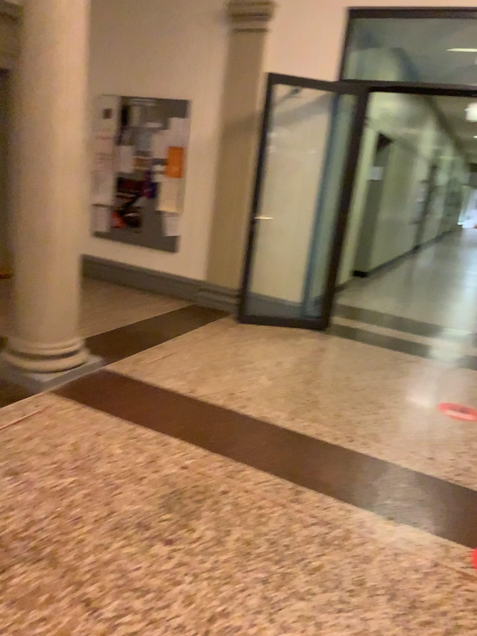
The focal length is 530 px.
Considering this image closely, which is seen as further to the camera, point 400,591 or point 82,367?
point 82,367

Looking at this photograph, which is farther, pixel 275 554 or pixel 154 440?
pixel 154 440

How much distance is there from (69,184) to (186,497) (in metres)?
1.92

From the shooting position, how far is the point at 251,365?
13.4ft

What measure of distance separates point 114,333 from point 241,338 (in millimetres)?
1094

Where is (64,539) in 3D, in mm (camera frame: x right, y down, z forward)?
(-648, 854, 1986)

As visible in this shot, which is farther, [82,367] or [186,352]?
[186,352]

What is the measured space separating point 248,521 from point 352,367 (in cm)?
229

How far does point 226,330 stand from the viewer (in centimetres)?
485

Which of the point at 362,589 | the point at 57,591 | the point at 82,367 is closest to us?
the point at 57,591

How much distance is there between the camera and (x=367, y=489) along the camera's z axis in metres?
2.59

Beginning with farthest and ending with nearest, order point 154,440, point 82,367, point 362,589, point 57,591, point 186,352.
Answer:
point 186,352
point 82,367
point 154,440
point 362,589
point 57,591

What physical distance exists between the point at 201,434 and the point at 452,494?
51.9 inches

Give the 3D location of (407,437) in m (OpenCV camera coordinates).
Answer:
(1.02, 0.76, 3.20)

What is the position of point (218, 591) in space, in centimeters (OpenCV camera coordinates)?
(-7, 97, 183)

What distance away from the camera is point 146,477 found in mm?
2457

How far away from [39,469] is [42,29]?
2315mm

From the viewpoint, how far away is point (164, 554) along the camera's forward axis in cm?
198

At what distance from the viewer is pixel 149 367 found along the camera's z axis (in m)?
3.77

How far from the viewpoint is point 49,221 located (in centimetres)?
312

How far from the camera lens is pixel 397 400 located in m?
3.76

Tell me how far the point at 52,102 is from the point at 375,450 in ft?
8.78

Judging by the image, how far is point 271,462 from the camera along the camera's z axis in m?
2.73
